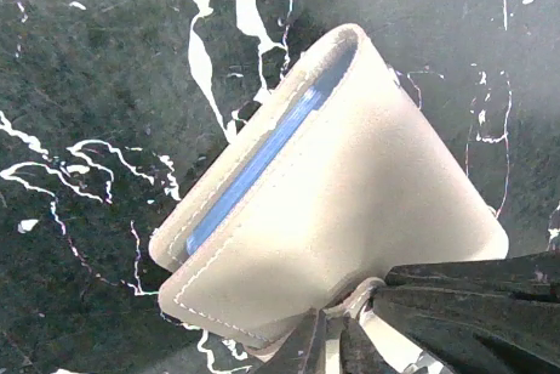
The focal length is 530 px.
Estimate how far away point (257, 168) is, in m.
0.124
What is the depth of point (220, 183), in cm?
12.6
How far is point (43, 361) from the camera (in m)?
0.125
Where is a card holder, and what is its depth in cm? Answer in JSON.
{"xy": [333, 197], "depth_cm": 12.7}
